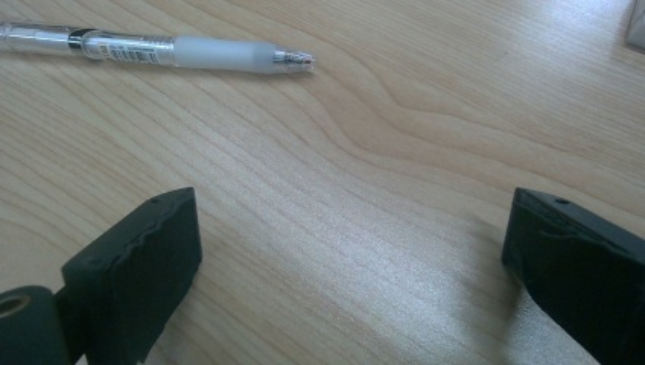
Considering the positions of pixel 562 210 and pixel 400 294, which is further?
pixel 400 294

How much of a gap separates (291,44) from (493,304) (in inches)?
4.73

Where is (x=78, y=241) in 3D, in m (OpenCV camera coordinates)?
(-0.075, 0.018, 0.101)

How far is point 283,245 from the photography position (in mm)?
100

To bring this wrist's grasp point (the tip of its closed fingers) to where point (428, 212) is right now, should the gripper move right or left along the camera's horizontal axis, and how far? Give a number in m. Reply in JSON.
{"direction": "right", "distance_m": 0.025}

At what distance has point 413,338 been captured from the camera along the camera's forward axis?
8.9 cm

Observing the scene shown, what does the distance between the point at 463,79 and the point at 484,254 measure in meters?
0.070

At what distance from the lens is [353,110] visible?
123 millimetres

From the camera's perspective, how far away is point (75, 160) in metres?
0.114

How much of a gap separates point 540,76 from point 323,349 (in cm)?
13.0

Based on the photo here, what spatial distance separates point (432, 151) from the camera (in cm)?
11.5

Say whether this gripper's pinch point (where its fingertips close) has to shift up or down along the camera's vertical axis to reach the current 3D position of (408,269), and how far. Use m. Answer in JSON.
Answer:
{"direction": "down", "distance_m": 0.017}

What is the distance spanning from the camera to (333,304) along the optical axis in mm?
93

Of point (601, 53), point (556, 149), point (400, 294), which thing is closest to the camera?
point (400, 294)

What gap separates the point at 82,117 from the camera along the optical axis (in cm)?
12.2

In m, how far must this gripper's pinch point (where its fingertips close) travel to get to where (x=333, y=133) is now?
0.027

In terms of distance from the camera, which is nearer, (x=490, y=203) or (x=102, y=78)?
(x=490, y=203)

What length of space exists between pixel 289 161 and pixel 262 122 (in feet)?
0.065

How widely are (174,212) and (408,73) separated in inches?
3.99

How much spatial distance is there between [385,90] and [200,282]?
9.4 cm

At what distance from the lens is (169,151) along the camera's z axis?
115 mm

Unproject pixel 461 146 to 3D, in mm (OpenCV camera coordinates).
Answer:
(49, -13, 115)

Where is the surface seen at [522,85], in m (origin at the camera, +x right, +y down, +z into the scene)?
(0.079, -0.038, 0.128)

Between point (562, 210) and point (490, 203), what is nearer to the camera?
point (562, 210)

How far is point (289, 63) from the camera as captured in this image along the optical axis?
0.406 ft

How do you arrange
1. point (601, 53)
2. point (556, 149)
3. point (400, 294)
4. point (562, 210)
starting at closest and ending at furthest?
point (562, 210), point (400, 294), point (556, 149), point (601, 53)

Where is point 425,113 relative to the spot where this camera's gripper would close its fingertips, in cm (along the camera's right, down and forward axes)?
(3.0, -3.4, 1.0)
